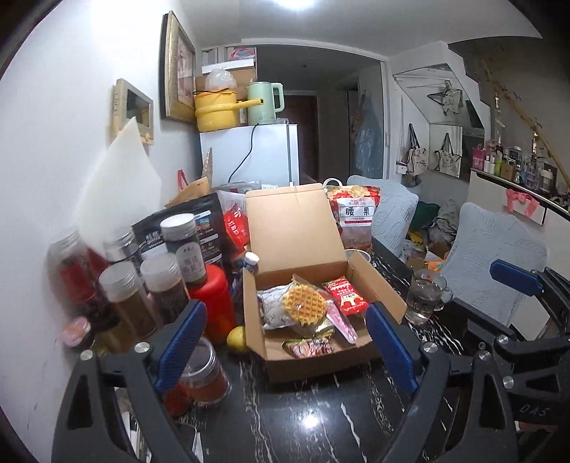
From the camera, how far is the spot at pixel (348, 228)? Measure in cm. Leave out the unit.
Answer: 64.1
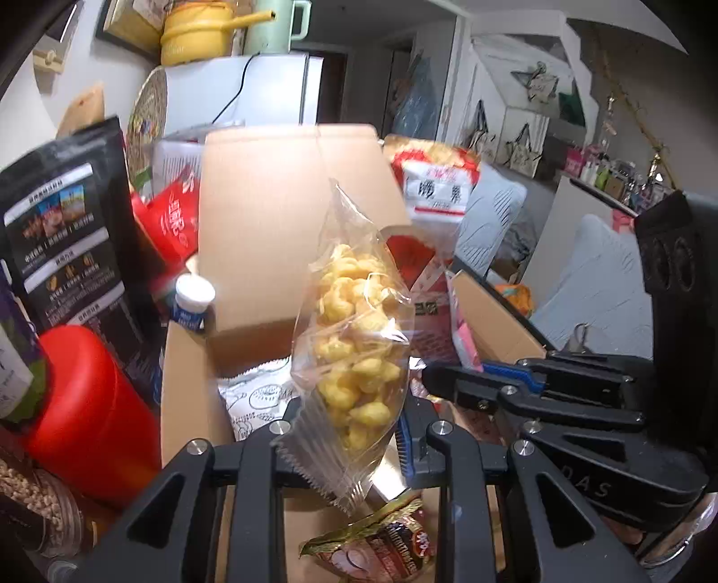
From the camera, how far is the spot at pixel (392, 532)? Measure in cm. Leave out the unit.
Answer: 13.2
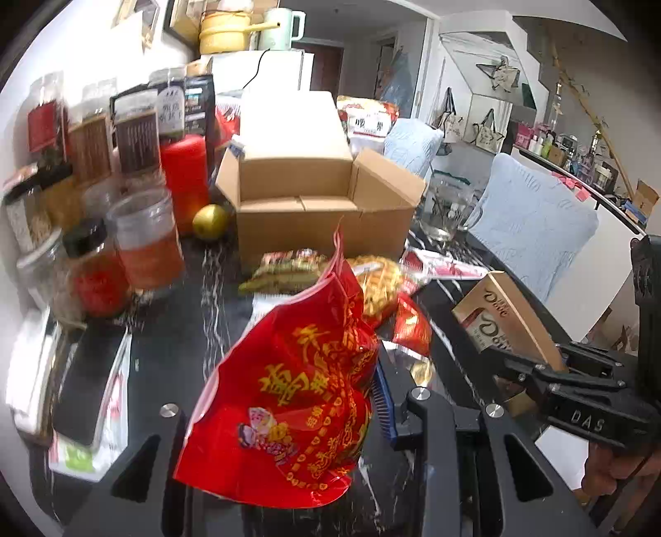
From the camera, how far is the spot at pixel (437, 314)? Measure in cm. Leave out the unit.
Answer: 29.4
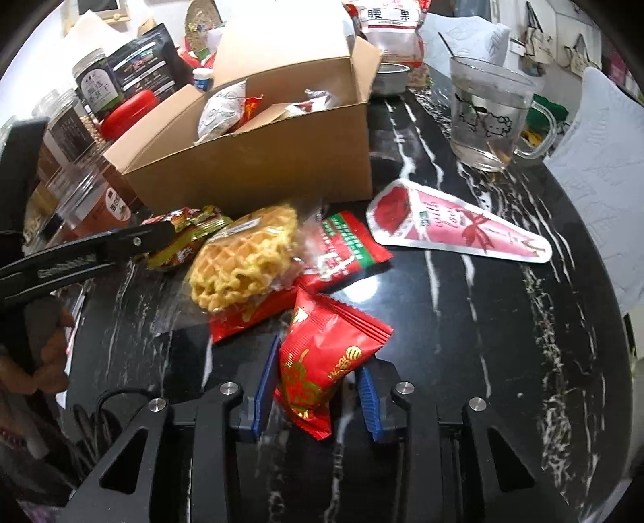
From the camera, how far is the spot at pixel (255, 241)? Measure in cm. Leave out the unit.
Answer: 14.3
